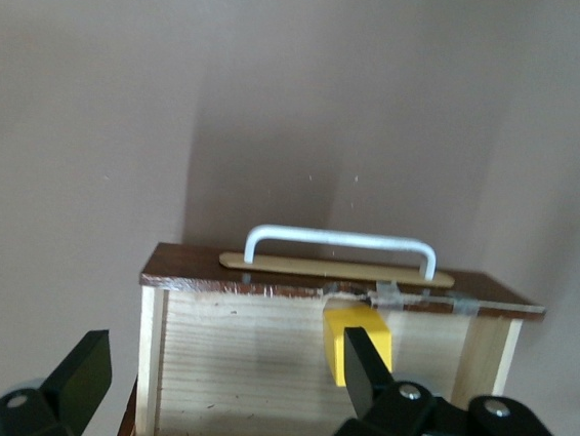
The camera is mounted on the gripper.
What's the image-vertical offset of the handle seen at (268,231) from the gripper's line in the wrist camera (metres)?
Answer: up by 0.007m
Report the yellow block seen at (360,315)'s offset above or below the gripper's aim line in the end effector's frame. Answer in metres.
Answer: down by 0.075m
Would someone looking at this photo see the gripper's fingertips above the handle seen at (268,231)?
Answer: no
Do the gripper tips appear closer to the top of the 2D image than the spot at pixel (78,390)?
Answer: yes
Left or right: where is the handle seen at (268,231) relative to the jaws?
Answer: right
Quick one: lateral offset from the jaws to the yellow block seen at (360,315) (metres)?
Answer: right by 0.109m
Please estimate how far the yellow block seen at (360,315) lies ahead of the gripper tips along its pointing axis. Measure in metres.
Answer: 0.188m
